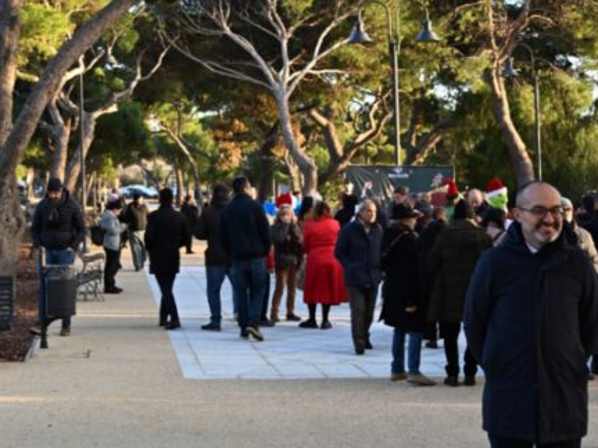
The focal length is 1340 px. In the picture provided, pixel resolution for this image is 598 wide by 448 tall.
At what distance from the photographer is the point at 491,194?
45.1 ft

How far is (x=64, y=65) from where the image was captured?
55.8 feet

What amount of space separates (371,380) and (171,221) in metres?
5.31

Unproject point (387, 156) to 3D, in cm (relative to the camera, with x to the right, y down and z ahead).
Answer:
(472, -361, 7116)

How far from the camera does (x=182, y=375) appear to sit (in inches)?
451

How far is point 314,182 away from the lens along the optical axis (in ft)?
138

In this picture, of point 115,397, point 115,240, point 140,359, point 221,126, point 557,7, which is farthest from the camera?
point 221,126

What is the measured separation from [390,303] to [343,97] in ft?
115

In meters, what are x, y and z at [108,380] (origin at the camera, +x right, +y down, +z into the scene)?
(-1.58, 1.30, 11.11)

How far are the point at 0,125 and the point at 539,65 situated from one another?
2903 centimetres

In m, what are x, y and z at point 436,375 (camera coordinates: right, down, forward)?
(1.19, 1.31, 11.59)

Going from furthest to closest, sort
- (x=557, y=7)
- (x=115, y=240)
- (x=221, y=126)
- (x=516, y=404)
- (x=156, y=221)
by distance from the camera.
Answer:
(x=221, y=126), (x=557, y=7), (x=115, y=240), (x=156, y=221), (x=516, y=404)

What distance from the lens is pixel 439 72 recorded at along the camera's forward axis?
4438 centimetres

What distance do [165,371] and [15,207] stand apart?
6665 mm

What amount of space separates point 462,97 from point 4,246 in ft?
107

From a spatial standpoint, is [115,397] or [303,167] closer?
[115,397]

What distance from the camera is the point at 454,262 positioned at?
417 inches

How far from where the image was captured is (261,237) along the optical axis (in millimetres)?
15037

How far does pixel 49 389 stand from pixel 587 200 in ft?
17.4

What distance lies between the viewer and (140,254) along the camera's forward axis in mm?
28251

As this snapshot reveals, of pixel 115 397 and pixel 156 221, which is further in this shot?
pixel 156 221

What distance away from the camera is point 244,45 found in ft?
138

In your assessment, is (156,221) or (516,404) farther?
(156,221)
